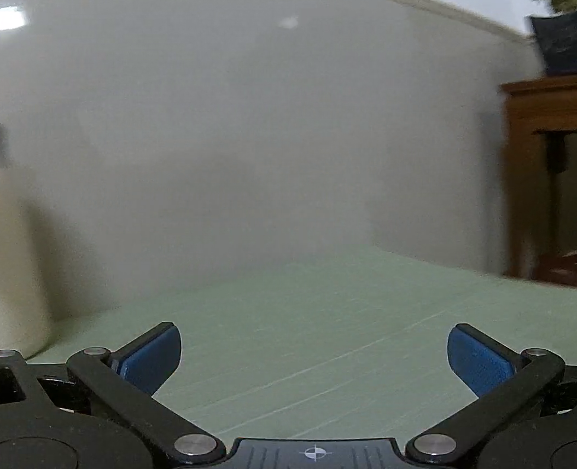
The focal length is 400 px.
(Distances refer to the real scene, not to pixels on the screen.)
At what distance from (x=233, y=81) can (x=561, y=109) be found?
65.8cm

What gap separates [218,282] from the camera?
0.62m

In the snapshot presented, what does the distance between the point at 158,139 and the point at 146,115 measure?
0.131ft

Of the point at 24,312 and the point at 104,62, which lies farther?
the point at 104,62

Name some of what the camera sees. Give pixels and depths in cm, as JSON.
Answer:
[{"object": "potted plant", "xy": [563, 15], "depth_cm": 64.4}, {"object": "wooden stand", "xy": [571, 108], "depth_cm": 66.1}]

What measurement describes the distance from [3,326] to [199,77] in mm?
440

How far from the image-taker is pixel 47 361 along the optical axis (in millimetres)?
361

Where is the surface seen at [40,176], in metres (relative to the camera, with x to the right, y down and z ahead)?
(-0.340, -0.077, 0.479)

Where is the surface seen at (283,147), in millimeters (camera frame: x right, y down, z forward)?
(-9, -142, 658)

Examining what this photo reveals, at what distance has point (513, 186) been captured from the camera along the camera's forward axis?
830mm

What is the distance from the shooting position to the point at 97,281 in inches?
20.84

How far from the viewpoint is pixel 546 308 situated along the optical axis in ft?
1.17

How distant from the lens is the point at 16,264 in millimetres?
361

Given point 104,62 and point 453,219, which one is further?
point 453,219

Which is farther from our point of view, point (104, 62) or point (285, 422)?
point (104, 62)

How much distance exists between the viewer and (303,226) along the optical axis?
0.69 metres

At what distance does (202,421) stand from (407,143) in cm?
68.7

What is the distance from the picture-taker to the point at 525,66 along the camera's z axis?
3.404 ft
